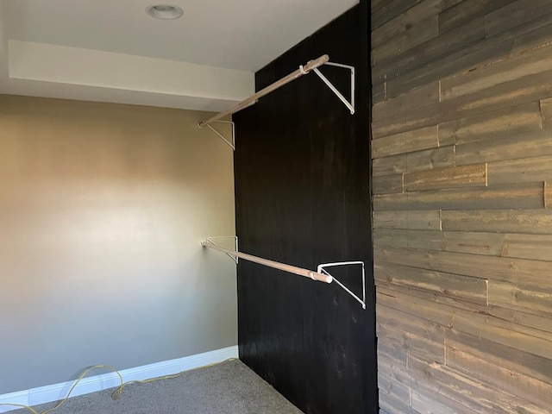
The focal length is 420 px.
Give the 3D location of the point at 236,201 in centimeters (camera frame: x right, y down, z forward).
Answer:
(-32, -5, 342)

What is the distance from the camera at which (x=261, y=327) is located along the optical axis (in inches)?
121

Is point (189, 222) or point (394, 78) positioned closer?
point (394, 78)

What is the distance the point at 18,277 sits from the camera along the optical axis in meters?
2.78

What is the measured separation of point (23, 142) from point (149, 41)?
1.12m

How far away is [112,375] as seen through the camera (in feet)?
10.00

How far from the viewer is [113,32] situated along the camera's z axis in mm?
2318

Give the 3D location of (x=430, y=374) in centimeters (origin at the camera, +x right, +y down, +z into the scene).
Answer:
(60, 65, 164)

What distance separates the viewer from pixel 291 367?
105 inches

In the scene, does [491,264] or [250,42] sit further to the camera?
[250,42]

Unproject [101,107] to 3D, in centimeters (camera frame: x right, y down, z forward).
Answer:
(-124, -71, 300)

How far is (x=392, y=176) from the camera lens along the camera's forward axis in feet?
5.89

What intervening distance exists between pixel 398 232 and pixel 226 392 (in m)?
1.84

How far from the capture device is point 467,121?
1473 mm

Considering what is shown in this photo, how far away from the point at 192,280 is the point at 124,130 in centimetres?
125

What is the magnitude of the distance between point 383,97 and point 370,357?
119 cm

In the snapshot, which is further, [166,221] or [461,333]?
[166,221]

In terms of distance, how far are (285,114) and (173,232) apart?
4.28 ft

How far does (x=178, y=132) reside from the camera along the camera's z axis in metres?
3.26

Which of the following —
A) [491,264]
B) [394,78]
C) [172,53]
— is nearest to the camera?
[491,264]

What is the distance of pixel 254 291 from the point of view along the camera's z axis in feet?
10.4

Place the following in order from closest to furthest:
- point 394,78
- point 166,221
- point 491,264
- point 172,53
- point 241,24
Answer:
point 491,264 → point 394,78 → point 241,24 → point 172,53 → point 166,221

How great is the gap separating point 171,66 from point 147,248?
4.35ft
